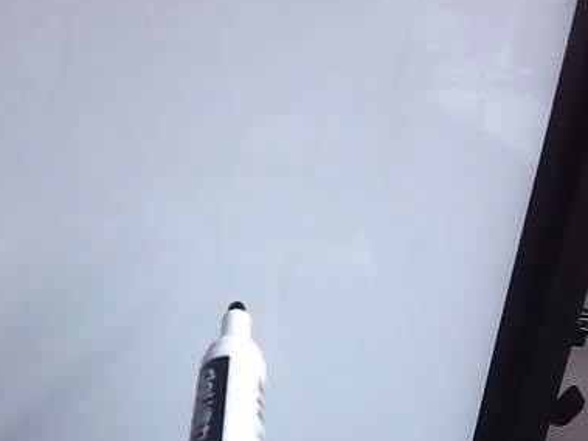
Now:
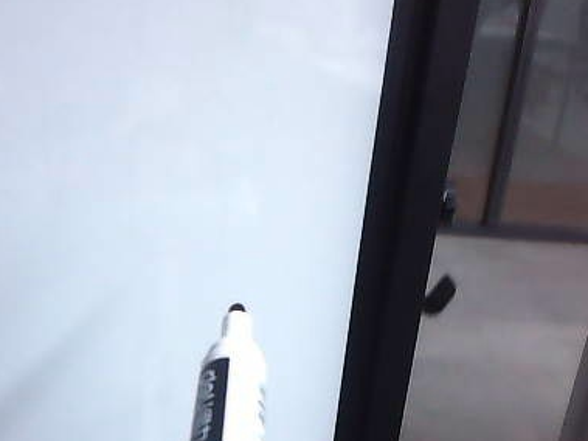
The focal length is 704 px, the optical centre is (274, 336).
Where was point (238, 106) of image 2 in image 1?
[386, 225]
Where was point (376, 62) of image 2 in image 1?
[518, 190]
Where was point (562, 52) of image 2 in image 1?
out of view
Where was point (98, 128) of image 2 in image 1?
[260, 241]
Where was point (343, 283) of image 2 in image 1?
[473, 381]
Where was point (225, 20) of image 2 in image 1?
[381, 153]
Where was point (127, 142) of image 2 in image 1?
[284, 253]
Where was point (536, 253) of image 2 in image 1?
out of view
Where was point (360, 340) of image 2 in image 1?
[487, 436]
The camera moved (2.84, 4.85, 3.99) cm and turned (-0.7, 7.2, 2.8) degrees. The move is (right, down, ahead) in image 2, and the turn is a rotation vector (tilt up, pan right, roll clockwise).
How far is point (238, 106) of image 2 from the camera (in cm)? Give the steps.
In image 1: (386, 225)
Lens distortion: small
Without the rotation = (386, 225) rotated by (0.7, -7.2, -2.8) degrees = (291, 214)
Parallax in y = 214 − 106 = 108 px
Pixels from centre = 214 − 336 = -122 px
Depth = (focal length × move down − pixels from centre × move ahead) ÷ parallax = (704 × 4.85 − (-122) × 3.99) ÷ 108 = (3414.4 − (-486.78)) ÷ 108 = 3901.18 ÷ 108 = 36.1 cm
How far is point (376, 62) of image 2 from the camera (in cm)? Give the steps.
In image 1: (518, 190)
Lens distortion: small
Without the rotation = (518, 190) rotated by (0.7, -7.2, -2.8) degrees = (416, 177)
Parallax in y = 177 − 62 = 115 px
Pixels from centre = 177 − 336 = -159 px
Depth = (focal length × move down − pixels from centre × move ahead) ÷ parallax = (704 × 4.85 − (-159) × 3.99) ÷ 115 = (3414.4 − (-634.41)) ÷ 115 = 4048.81 ÷ 115 = 35.2 cm
